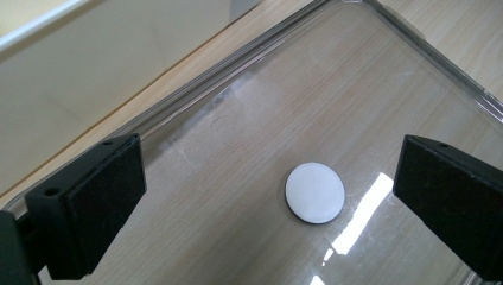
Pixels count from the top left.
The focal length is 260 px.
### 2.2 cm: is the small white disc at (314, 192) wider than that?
yes

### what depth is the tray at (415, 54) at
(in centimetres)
19.8 cm

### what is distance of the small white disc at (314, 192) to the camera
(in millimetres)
150 mm

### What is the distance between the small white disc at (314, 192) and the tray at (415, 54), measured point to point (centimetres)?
14.2 cm

